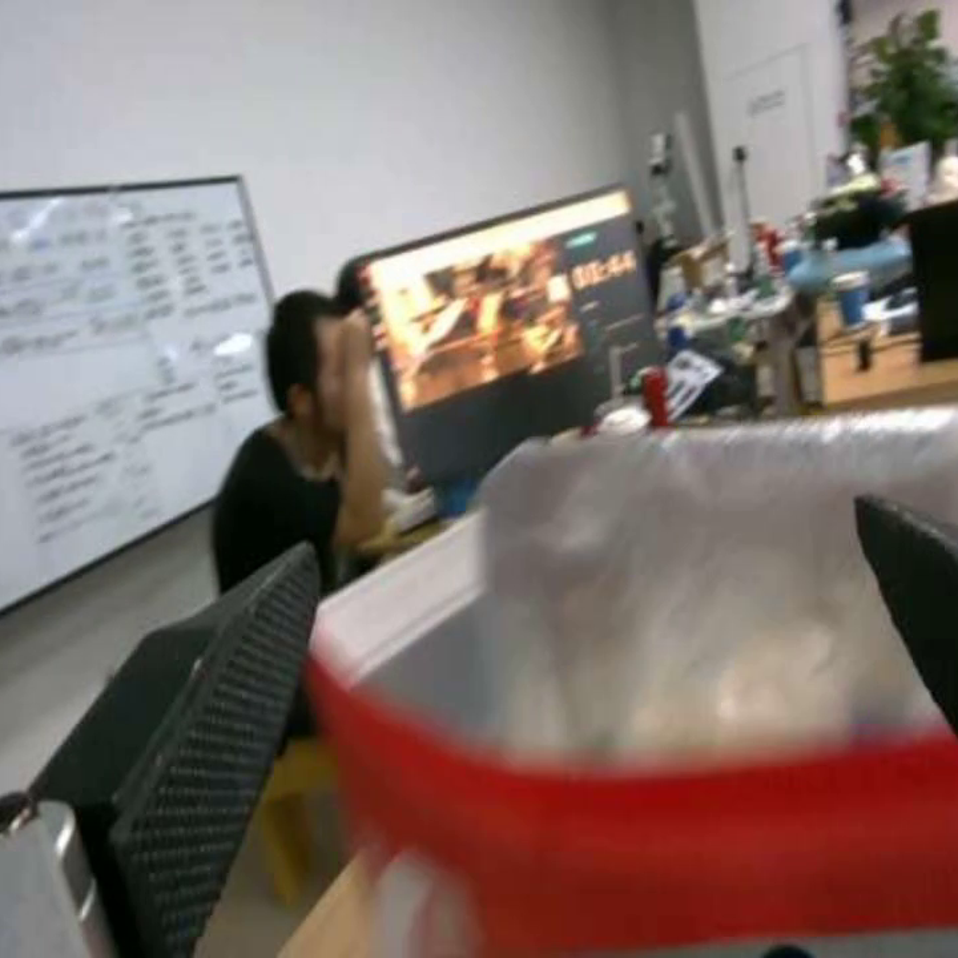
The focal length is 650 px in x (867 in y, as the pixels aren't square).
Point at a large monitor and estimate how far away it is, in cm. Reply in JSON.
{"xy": [503, 331], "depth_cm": 139.1}
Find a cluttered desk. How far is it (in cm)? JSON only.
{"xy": [902, 359], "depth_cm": 150.3}
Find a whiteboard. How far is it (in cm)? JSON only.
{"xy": [52, 401], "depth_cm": 201.5}
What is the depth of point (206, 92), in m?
2.660
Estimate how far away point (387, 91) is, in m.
3.537
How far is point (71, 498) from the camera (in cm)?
205.3
